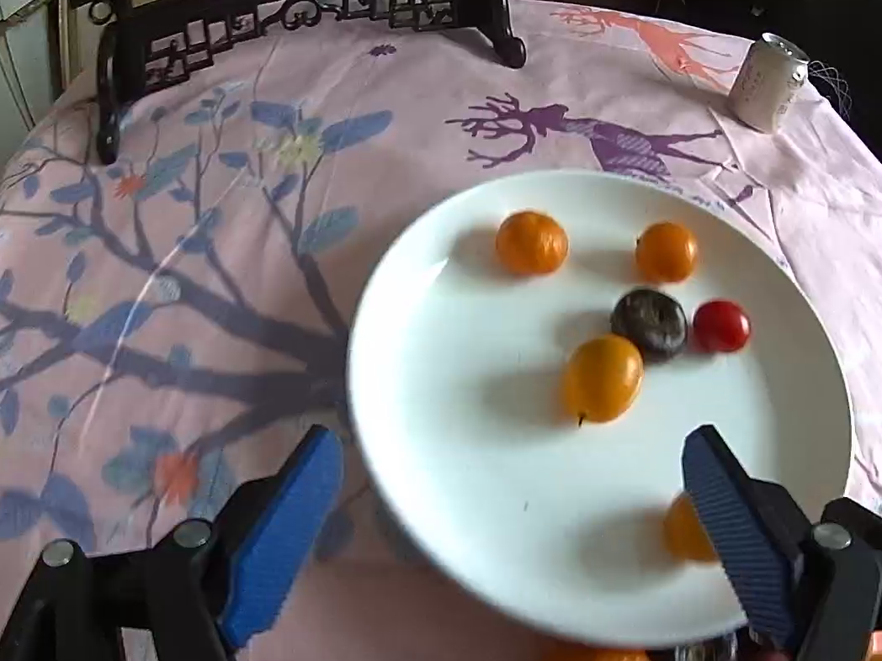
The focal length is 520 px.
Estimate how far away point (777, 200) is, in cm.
36.9
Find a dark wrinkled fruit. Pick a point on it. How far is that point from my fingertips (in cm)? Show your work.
Where the fingertips would meet: pixel (509, 426), depth ≈ 13.1 cm
Dark wrinkled fruit: pixel (647, 317), depth ≈ 25.1 cm
Forward = object depth - fingertip depth = 25.1 - 13.1 = 12.0 cm
Right of the fingertips ≈ 6.8 cm
Down from the fingertips ≈ -2.2 cm
Distance = √(forward² + right² + down²) = √(12.0² + 6.8² + (-2.2)²) = 14.0 cm
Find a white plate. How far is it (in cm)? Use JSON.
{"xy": [540, 511], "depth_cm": 20.6}
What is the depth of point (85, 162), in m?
0.305
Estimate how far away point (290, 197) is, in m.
0.304
